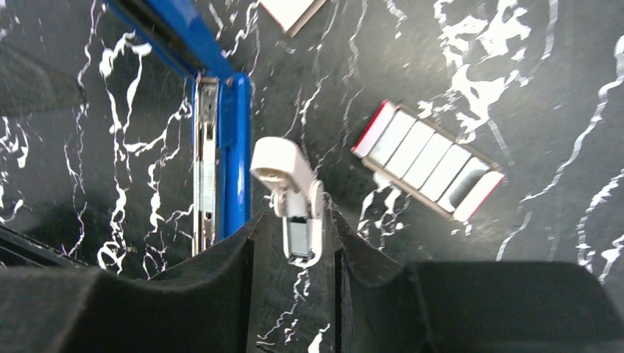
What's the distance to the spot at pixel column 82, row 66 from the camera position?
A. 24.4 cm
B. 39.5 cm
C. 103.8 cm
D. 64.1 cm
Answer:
A.
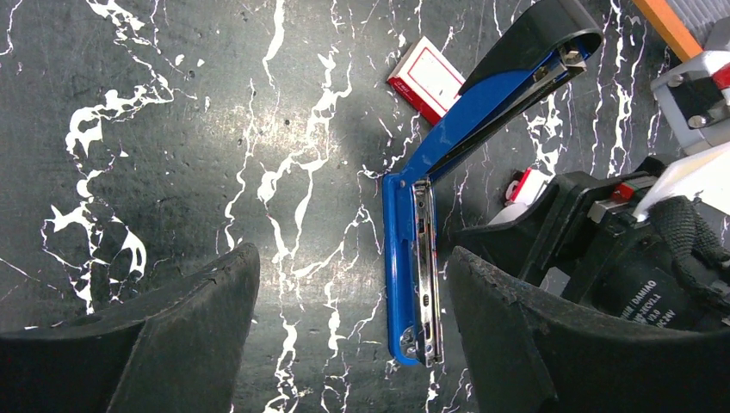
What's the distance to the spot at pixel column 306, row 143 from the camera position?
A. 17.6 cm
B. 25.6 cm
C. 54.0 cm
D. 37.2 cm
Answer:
B.
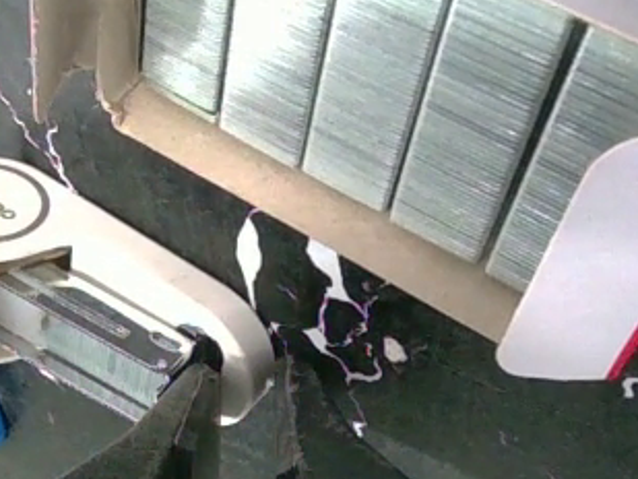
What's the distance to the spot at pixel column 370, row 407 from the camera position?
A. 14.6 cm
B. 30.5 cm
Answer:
A.
